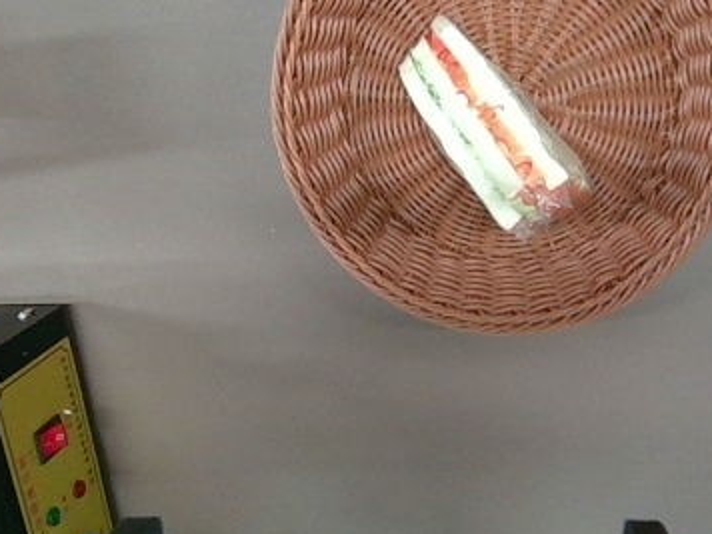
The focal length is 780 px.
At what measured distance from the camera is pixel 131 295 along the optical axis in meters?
0.620

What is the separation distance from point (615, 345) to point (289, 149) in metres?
0.272

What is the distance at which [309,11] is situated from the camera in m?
0.474

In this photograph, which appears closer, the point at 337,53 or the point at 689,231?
the point at 689,231

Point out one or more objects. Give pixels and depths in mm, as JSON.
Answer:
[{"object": "sandwich", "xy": [487, 127], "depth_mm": 434}, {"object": "red switch", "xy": [53, 439], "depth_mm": 599}, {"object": "round reddish-brown wicker basket", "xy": [353, 33], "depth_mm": 513}]

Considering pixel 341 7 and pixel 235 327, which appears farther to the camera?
pixel 235 327

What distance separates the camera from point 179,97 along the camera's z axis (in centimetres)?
56.4

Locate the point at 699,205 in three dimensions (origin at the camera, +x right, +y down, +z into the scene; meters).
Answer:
(0.212, -0.039, 0.457)

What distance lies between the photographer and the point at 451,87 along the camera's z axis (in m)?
0.459

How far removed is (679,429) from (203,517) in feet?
1.310

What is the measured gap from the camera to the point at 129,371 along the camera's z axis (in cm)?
64.2

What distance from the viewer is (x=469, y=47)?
458 millimetres

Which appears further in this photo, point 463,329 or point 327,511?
point 327,511

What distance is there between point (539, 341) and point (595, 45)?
21.5cm

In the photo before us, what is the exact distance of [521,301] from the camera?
51.7 centimetres

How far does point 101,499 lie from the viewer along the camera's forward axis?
66.2 centimetres

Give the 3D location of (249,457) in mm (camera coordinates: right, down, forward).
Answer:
(-86, 155, 646)

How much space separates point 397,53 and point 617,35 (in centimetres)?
14.2
